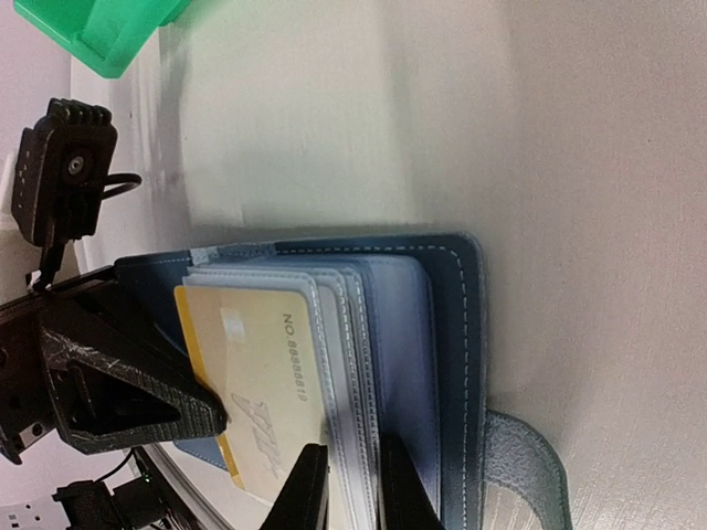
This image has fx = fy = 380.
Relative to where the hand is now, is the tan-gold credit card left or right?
left

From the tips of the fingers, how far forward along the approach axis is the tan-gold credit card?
0.022 m

